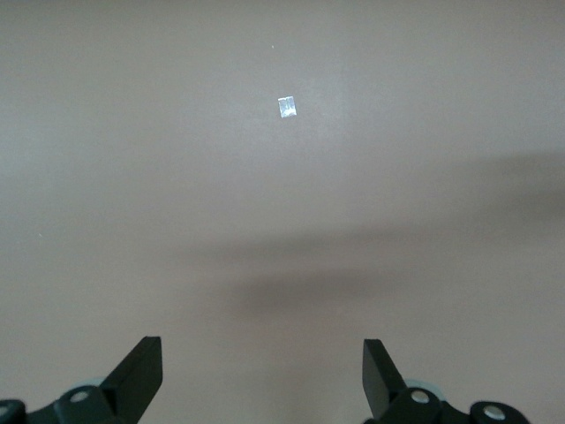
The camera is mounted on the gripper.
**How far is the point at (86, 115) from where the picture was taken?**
54.8 centimeters

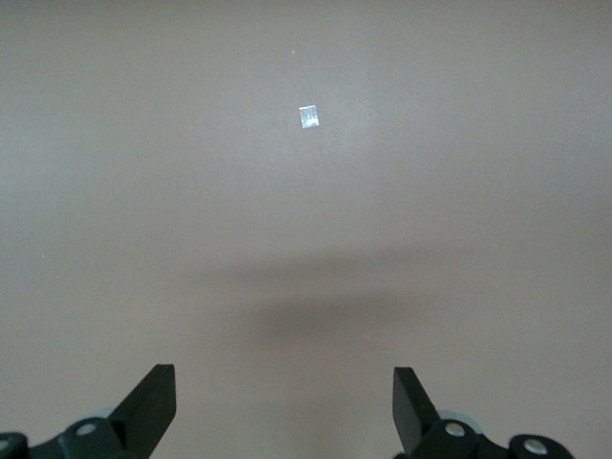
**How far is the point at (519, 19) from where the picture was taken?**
50.2 centimeters

